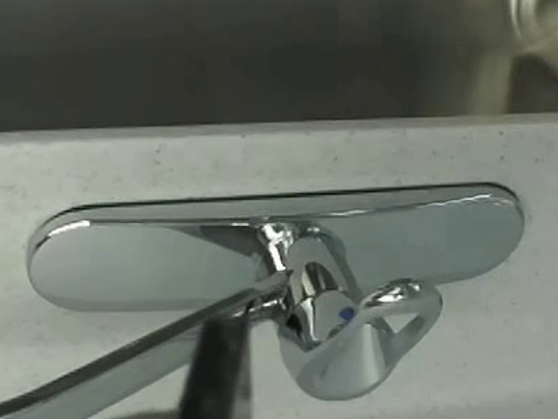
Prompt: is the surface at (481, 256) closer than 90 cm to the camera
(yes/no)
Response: Yes.

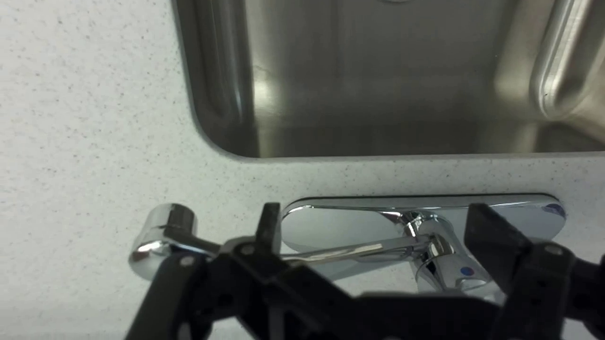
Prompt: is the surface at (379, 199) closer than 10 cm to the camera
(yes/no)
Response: No.

